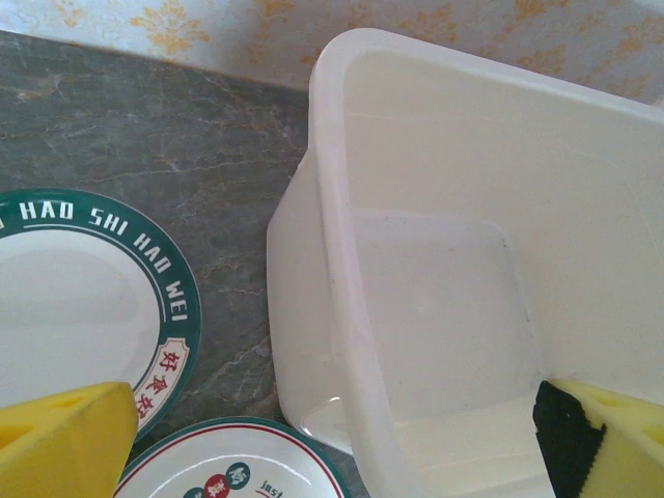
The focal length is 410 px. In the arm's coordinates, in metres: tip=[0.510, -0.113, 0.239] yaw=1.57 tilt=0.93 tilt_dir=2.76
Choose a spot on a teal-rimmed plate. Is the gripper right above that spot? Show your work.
Teal-rimmed plate: at (243, 457)
Going straight down, the gripper lands at: (194, 410)
Offset right in the picture ≈ 0.034 m
Offset up in the picture ≈ -0.030 m
Picture right, in the arm's axes = (cos(yaw), sin(yaw)) = (cos(1.57), sin(1.57)) = (0.001, 1.000)
Picture up, in the arm's axes = (-sin(yaw), cos(yaw)) = (-1.000, 0.001)
Move = offset right × picture right + offset up × picture up = 0.034 × (0.001, 1.000) + (-0.030) × (-1.000, 0.001) = (0.030, 0.034) m
Goal = tip + move = (0.510, -0.113) + (0.030, 0.034) = (0.540, -0.079) m
Length of the move = √(0.030² + 0.034²) = 0.045 m
Lined up (within 0.02 m)? 0.045 ≥ 0.02, so no
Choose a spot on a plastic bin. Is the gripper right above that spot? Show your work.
Plastic bin: at (467, 230)
Going straight down, the gripper lands at: (194, 410)
Offset right in the picture ≈ 0.257 m
Offset up in the picture ≈ 0.176 m
Picture right, in the arm's axes = (cos(yaw), sin(yaw)) = (cos(1.57), sin(1.57)) = (0.001, 1.000)
Picture up, in the arm's axes = (-sin(yaw), cos(yaw)) = (-1.000, 0.001)
Move = offset right × picture right + offset up × picture up = 0.257 × (0.001, 1.000) + 0.176 × (-1.000, 0.001) = (-0.176, 0.257) m
Goal = tip + move = (0.510, -0.113) + (-0.176, 0.257) = (0.334, 0.144) m
Length of the move = √((-0.176)² + 0.257²) = 0.311 m
Lined up (within 0.02 m)? 0.311 ≥ 0.02, so no
